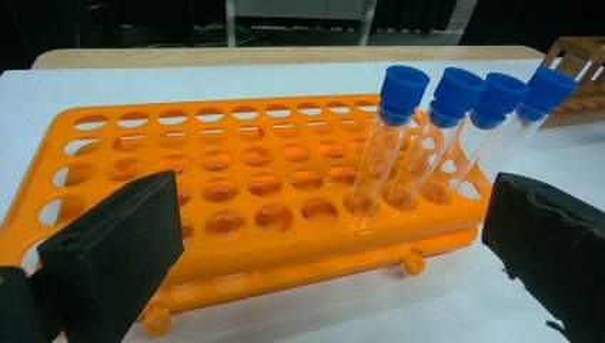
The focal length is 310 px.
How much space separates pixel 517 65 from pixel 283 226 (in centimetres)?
49.6

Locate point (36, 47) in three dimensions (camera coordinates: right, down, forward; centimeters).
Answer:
(-92.5, -43.2, 106.9)

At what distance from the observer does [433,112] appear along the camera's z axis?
0.126 metres

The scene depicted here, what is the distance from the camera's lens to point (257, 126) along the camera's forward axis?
19.6 centimetres

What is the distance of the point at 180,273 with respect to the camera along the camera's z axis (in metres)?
0.127

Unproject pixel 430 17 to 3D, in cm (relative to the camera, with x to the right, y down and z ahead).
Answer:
(96.4, -116.6, 232.8)

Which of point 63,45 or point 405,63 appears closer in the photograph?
point 405,63

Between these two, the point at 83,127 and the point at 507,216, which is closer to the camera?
the point at 507,216

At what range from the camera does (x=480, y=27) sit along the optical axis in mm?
1349

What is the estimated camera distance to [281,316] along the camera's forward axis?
160 millimetres

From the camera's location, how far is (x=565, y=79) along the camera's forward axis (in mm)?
130

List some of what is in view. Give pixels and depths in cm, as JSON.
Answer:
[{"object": "orange rack", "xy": [236, 186], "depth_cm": 15.8}]

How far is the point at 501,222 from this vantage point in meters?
0.080

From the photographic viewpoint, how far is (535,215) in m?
0.070

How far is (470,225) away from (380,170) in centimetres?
7.1

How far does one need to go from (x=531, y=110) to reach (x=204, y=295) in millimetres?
170

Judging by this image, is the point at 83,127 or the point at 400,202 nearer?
the point at 400,202

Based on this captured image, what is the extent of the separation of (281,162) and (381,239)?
67 millimetres
